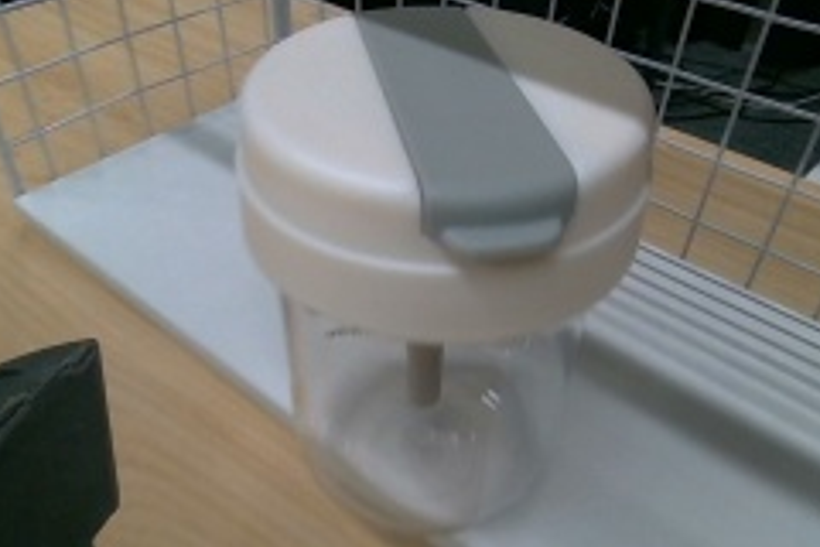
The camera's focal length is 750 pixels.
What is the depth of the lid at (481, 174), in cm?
13.4
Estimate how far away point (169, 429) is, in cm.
24.3
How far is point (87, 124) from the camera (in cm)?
38.5
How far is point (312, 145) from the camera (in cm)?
12.3
